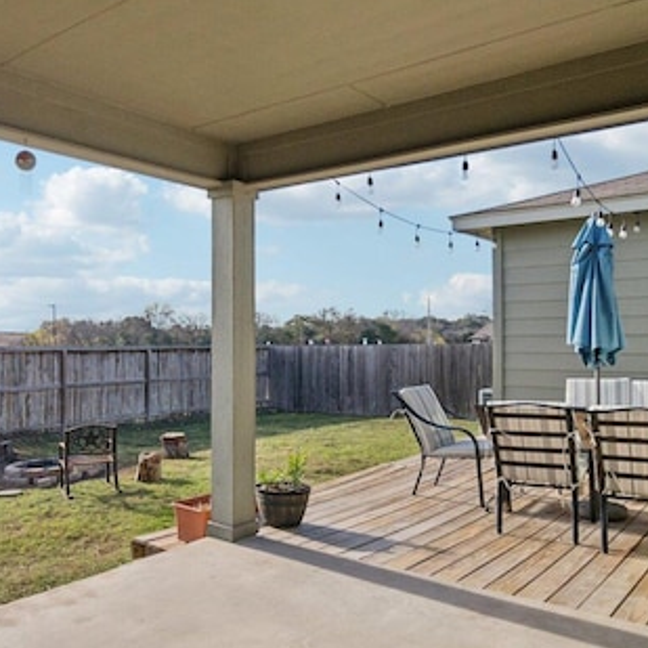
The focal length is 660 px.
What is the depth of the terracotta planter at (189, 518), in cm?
445.7
